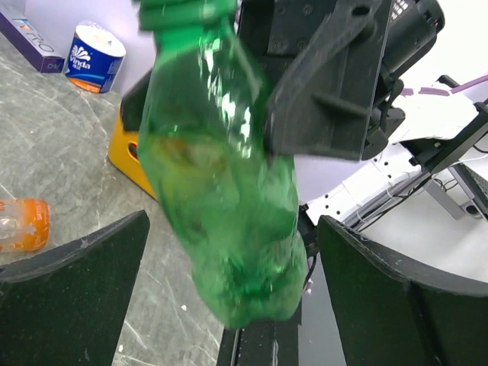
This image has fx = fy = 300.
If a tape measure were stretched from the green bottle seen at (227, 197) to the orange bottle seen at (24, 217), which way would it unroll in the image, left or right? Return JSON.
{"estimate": "left"}
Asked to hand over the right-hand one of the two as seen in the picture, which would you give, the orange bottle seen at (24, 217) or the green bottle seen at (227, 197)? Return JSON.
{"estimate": "the green bottle"}
